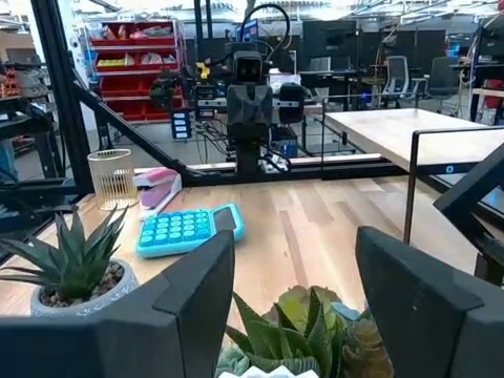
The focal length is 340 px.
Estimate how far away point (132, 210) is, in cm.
64.2
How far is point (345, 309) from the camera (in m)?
0.217
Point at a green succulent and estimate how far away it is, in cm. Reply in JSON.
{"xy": [71, 264], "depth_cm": 28.9}
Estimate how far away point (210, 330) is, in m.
0.075
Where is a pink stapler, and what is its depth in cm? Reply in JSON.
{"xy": [160, 180], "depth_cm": 62.6}
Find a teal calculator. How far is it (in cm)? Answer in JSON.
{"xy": [176, 231], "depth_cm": 49.1}
